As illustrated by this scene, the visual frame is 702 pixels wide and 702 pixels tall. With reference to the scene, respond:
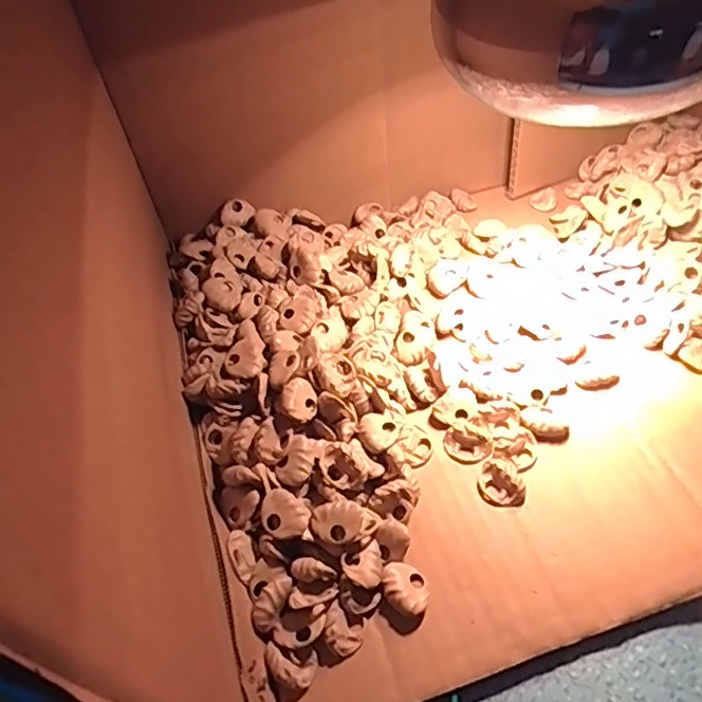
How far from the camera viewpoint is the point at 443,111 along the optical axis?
40.5cm

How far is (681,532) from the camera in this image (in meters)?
0.272

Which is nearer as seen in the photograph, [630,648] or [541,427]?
[630,648]

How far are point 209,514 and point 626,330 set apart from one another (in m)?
0.248

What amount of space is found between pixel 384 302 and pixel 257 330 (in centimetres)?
8.1

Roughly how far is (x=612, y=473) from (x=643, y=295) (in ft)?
0.396

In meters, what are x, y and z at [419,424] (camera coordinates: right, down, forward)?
(0.037, 0.040, 0.322)

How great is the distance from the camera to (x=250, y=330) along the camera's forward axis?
0.321m

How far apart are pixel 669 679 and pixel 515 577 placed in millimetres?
69

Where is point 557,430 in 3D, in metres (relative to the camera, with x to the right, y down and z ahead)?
(0.104, 0.040, 0.302)

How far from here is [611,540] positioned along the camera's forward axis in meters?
0.273

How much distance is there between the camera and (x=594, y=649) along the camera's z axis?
0.255 metres

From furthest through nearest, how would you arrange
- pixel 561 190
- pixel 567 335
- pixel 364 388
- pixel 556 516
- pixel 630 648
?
pixel 561 190 > pixel 567 335 > pixel 364 388 > pixel 556 516 > pixel 630 648

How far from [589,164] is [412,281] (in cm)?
18.5

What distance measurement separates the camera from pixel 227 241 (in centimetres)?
38.5

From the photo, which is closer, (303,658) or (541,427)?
(303,658)

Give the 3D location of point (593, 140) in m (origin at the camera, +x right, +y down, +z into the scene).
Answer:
(0.180, -0.157, 0.445)

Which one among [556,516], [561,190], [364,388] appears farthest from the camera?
[561,190]

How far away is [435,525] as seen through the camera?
0.290 m

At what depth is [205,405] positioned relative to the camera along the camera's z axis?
0.307m

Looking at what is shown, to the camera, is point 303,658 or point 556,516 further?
point 556,516

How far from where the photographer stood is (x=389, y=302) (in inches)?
14.32

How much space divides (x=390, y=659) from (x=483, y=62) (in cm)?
24.4
